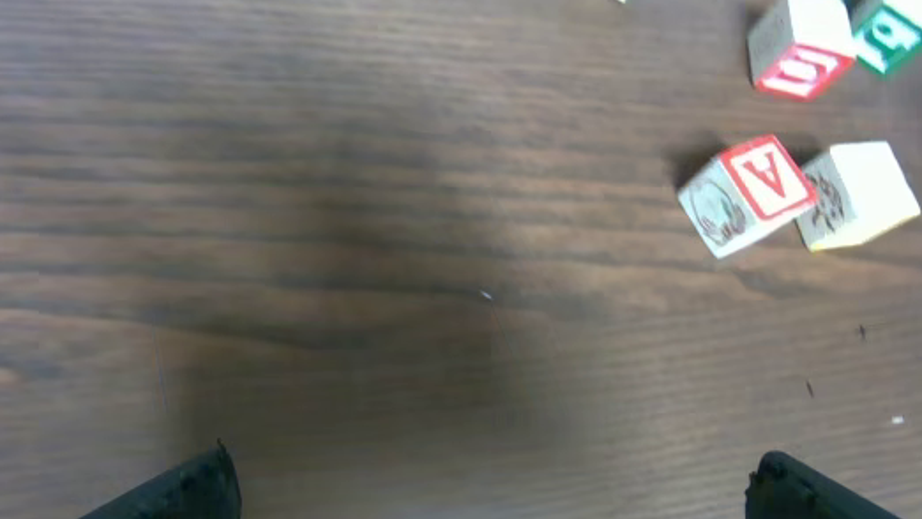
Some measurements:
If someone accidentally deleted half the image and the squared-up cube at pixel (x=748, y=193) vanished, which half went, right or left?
Right.
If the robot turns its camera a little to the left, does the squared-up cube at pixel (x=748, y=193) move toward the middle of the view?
No.
